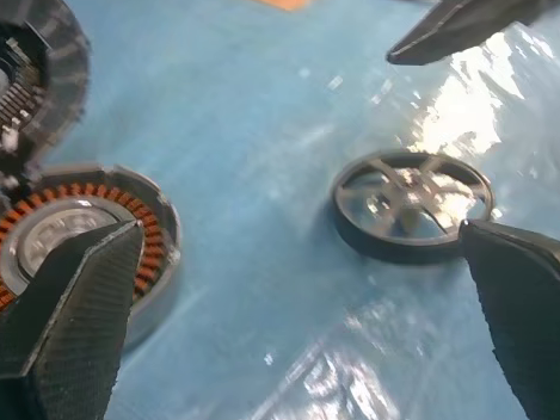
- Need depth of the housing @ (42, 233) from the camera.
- I'd say 20.2 cm.
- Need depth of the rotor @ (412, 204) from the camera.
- I'd say 25.9 cm.
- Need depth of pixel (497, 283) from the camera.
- I'd say 8.8 cm.
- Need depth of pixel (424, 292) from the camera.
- I'd say 24.7 cm.
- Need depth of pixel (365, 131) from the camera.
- I'd say 32.8 cm.
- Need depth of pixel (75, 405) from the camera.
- I'd say 7.0 cm.
